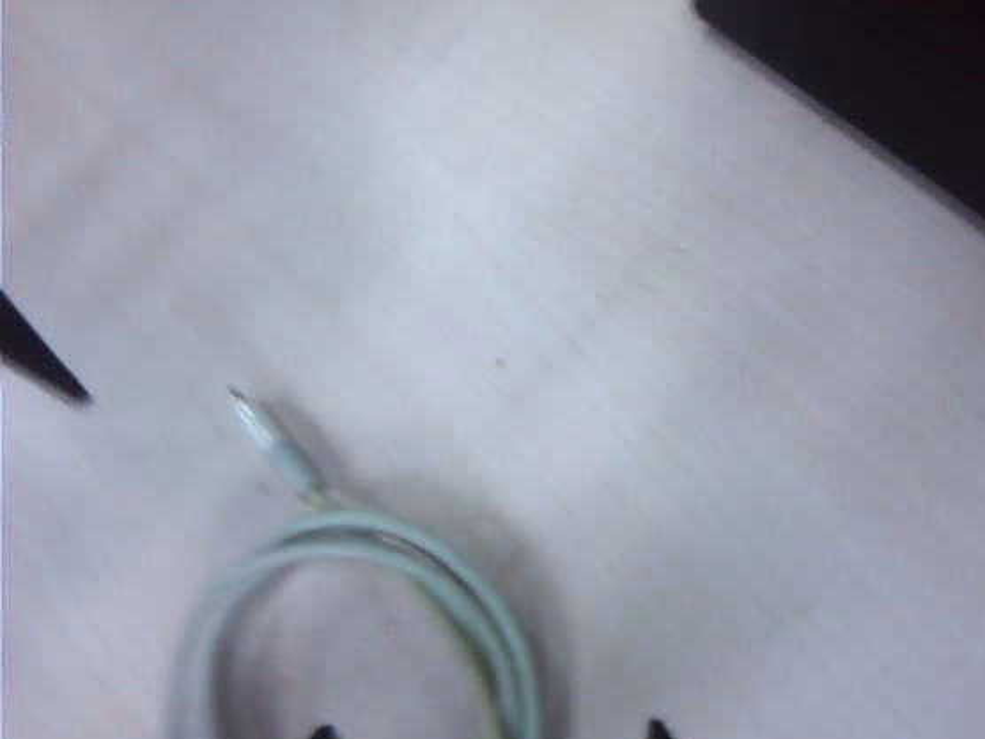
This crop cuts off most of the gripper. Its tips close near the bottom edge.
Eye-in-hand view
Query: gripper has to go right for the coil near (355, 656)?
[A] Yes
[B] No
Result: B
Query: Tell me how much farther the gripper must advance to line up with the coil near (355, 656).
[A] 5.6 centimetres
[B] 2.6 centimetres
[C] 11.9 centimetres
[D] 25.6 centimetres
Result: A
